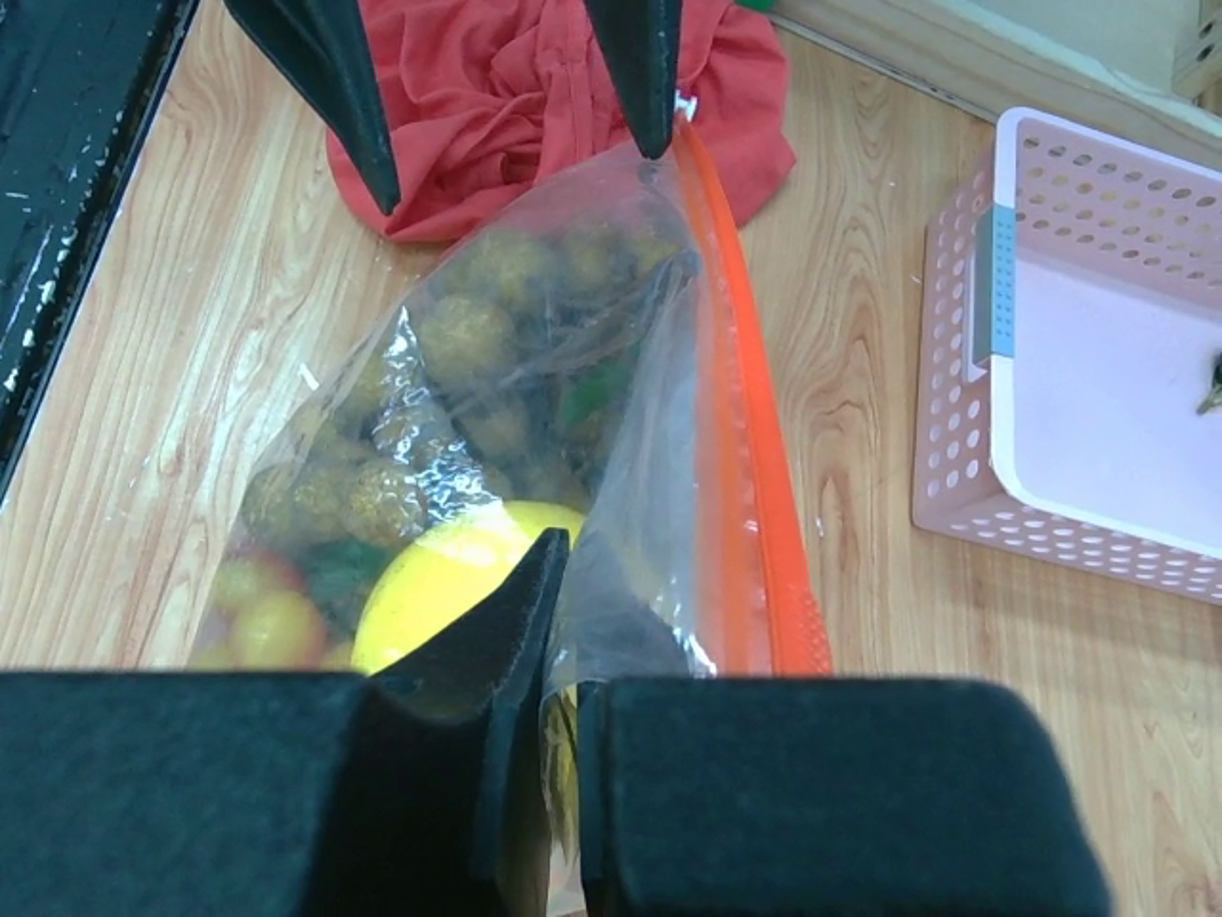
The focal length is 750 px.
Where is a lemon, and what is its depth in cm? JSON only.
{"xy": [455, 564], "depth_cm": 16.1}
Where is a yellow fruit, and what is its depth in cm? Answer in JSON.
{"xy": [277, 631], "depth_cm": 17.3}
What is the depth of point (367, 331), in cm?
34.8
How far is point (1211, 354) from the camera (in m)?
0.451
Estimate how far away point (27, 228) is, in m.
0.331
